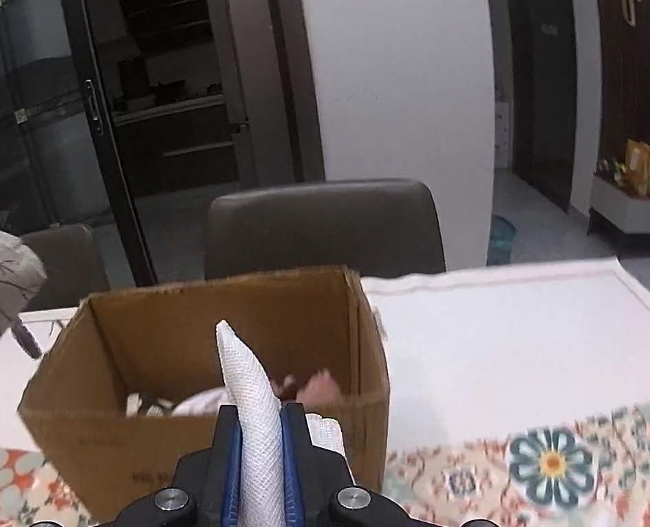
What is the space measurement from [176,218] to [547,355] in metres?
2.894

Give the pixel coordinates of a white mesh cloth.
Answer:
[254, 424]

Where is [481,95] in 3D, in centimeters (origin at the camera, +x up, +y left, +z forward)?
(55.5, -52.7, 125.4)

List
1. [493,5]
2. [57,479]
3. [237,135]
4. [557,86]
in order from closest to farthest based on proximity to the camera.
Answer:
[57,479], [237,135], [557,86], [493,5]

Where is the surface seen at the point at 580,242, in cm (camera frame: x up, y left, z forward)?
(16.2, -156.5, 224.4)

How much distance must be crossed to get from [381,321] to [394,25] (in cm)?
102.6

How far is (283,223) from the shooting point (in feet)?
2.135

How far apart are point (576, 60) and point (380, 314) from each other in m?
2.714

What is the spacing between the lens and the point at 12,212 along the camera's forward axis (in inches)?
57.21

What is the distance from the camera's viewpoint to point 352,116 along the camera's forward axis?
1279mm

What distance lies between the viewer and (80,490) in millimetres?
238

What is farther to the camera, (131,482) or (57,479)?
(57,479)

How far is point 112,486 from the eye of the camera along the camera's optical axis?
23.5cm

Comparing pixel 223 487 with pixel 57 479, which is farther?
pixel 57 479

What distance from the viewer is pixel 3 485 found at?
297mm

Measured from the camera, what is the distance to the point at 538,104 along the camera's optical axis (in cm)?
286.6

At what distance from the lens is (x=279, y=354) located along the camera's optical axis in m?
0.367

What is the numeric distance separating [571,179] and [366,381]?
9.486 ft
